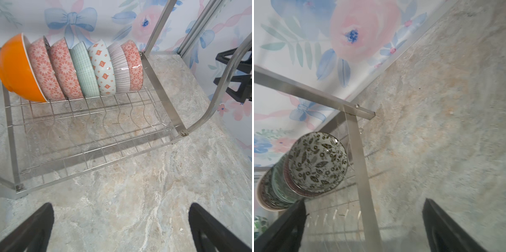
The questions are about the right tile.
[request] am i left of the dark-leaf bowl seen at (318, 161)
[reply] no
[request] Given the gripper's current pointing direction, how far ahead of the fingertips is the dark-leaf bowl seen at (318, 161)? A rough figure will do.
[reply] approximately 19 centimetres
